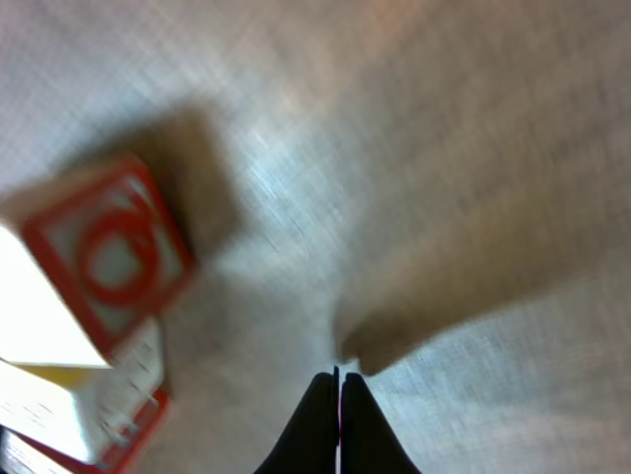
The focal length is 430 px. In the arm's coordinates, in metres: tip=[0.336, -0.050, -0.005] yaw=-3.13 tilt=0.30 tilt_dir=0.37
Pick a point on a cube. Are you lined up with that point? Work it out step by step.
Cube: pixel (55, 267)
Spot straight below the gripper: (346, 370)
Gap right in the image ≈ -0.042 m
Gap up in the image ≈ 0.039 m
Image right, in the arm's axes = (cos(yaw), sin(yaw)) = (cos(-3.13), sin(-3.13)) = (-1.000, -0.012)
Image up, in the arm's axes = (-sin(yaw), cos(yaw)) = (0.012, -1.000)
Move = gap right × image right + gap up × image up = -0.042 × (-1.000, -0.012) + 0.039 × (0.012, -1.000) = (0.042, -0.038) m
Target = tip + move = (0.336, -0.050) + (0.042, -0.038) = (0.378, -0.088) m
Distance to move = √(0.042² + (-0.038)²) = 0.057 m
Lined up (within 0.02 m)? 0.057 ≥ 0.02, so no
